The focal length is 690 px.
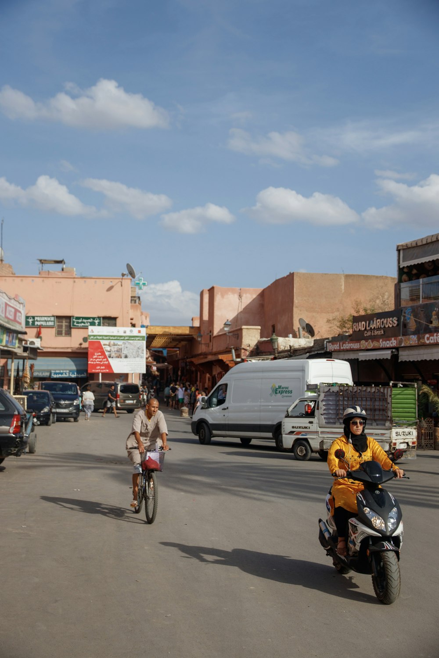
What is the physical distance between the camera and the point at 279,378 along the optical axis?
797 inches

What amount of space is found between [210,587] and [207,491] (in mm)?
5714

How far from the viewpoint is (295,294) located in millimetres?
39688

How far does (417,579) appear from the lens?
628cm

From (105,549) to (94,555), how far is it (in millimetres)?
297

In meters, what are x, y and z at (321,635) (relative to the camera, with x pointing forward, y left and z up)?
(4.69, -0.70, -2.09)

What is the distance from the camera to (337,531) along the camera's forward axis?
5844 mm

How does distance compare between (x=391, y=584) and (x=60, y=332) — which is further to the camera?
(x=60, y=332)

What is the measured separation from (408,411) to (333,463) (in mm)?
11614

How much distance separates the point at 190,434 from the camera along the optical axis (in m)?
26.6

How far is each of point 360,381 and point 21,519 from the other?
21.0 metres

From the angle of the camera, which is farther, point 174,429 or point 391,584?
point 174,429

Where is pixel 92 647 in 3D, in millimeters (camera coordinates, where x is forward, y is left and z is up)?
(4387, 810, -2031)

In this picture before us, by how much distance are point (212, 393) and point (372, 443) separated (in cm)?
1608

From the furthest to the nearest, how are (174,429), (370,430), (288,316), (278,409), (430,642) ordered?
1. (288,316)
2. (174,429)
3. (278,409)
4. (370,430)
5. (430,642)

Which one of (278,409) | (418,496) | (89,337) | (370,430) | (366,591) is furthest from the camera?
(89,337)

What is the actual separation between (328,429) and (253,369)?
4509mm

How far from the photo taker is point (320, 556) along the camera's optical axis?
709 cm

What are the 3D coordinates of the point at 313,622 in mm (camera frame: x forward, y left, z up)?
(4949, -677, -2111)

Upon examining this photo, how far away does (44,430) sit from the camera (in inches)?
1023

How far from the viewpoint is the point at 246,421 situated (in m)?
20.8

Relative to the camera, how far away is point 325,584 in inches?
236

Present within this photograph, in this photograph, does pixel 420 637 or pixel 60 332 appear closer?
pixel 420 637
